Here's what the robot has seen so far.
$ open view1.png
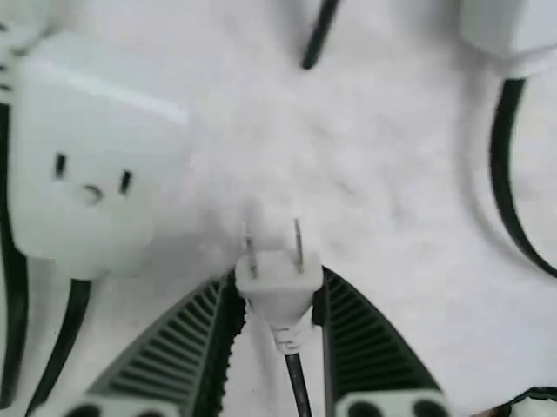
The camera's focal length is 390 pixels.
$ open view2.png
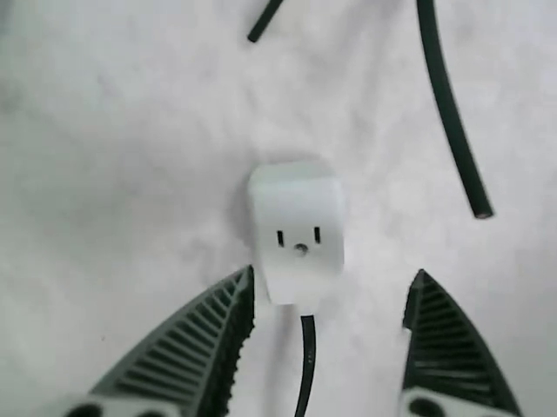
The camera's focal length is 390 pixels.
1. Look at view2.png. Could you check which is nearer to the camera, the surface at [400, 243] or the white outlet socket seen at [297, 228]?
The white outlet socket seen at [297, 228].
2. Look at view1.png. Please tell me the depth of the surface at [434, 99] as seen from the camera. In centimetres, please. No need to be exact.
10 centimeters.
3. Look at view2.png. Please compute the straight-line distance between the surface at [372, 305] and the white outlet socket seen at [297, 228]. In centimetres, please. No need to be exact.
6 centimeters.
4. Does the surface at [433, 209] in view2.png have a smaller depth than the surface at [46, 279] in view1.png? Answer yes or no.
No.
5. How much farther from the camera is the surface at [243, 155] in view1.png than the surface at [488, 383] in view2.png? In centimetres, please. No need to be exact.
2 centimeters.
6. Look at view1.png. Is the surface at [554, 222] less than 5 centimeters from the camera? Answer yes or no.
No.
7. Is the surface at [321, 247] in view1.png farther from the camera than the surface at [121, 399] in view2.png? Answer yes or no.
Yes.
